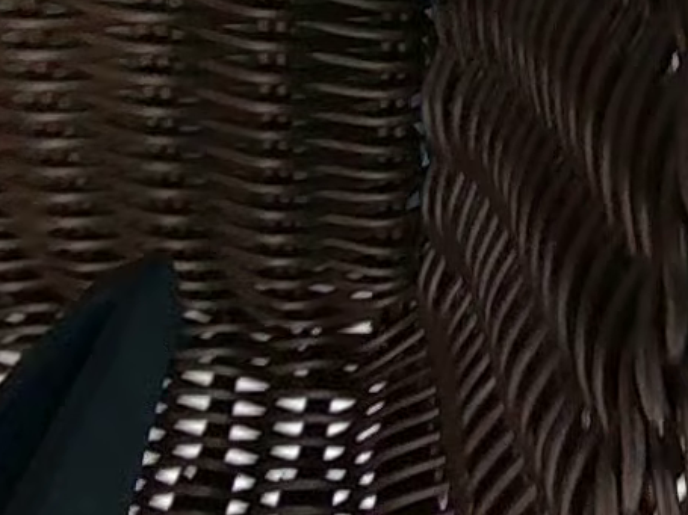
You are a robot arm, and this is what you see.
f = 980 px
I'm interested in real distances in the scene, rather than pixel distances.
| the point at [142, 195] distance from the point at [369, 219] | 1.7 inches. |
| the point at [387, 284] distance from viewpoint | 7.8 inches. |
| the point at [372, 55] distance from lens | 7.0 inches. |
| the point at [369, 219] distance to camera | 7.6 inches. |
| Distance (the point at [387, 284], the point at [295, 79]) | 1.8 inches. |
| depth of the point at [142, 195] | 7.5 inches. |
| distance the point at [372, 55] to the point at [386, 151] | 0.7 inches. |
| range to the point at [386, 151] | 7.4 inches. |
